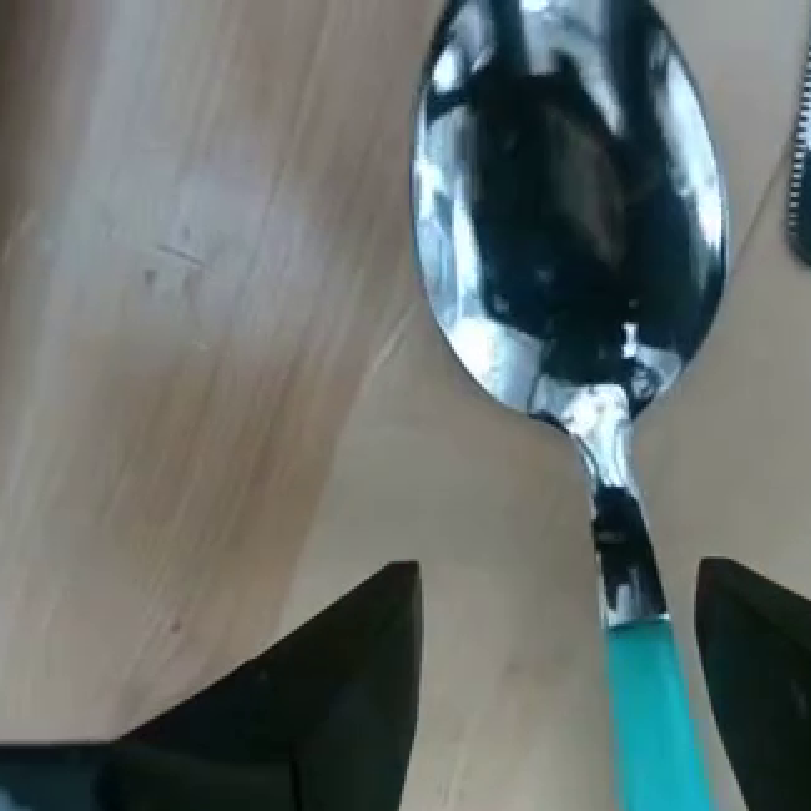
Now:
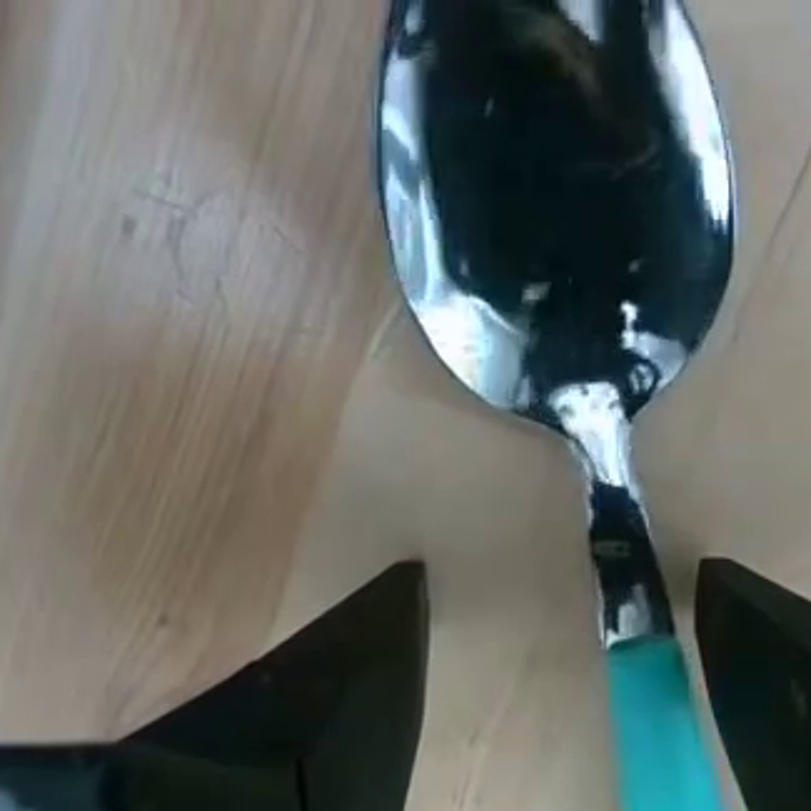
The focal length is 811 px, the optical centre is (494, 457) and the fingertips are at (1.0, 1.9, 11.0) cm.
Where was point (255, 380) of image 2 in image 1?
[266, 405]
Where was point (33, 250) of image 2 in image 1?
[69, 294]
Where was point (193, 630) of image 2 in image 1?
[203, 634]
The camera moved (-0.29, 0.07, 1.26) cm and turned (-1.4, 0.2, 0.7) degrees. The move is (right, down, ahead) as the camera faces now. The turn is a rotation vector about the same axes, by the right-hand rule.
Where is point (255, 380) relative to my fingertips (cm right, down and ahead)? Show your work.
Match in image 1: (266, 405)
Lens distortion: small
With the camera's turn undone = (266, 405) rotated by (1.4, -0.2, -0.7) degrees = (262, 388)
Parallax in y = 388 - 380 = 8 px, too small to triangulate
Depth by eye ≈ 10.8 cm
Right of the camera = (x - centre x) · depth / focal length = (255 - 494) · 10.8 / 811 = -3.2 cm
Down from the camera = (y - centre y) · depth / focal length = (380 - 457) · 10.8 / 811 = -1.0 cm
From the fingertips = (right, down, depth) - fingertips = (-3.2, -1.0, 10.8) - (1.0, 1.9, 11.0) = (-4.2, -2.9, -0.2) cm
Between the fingers? no
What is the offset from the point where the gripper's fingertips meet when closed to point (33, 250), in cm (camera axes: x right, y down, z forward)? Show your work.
Match in image 1: (69, 294)
Lens distortion: small
With the camera's turn undone = (69, 294) rotated by (1.4, -0.2, -0.7) degrees = (61, 278)
Parallax in x = 61 - 33 = 28 px
Pixels from centre = 61 - 494 = -433 px
Depth = (focal length · move right - pixels from centre · move ahead) / parallax = (811 · (-0.29) - (-433) · 1.26) / 28 = (-235.19 - (-545.58)) / 28 = 310.39 / 28 = 11.1 cm
Right of the camera = (x - centre x) · depth / focal length = (33 - 494) · 11.1 / 811 = -6.3 cm
Down from the camera = (y - centre y) · depth / focal length = (250 - 457) · 11.1 / 811 = -2.8 cm
From the fingertips = (right, down, depth) - fingertips = (-6.3, -2.8, 11.1) - (1.0, 1.9, 11.0) = (-7.3, -4.7, 0.1) cm
Between the fingers? no
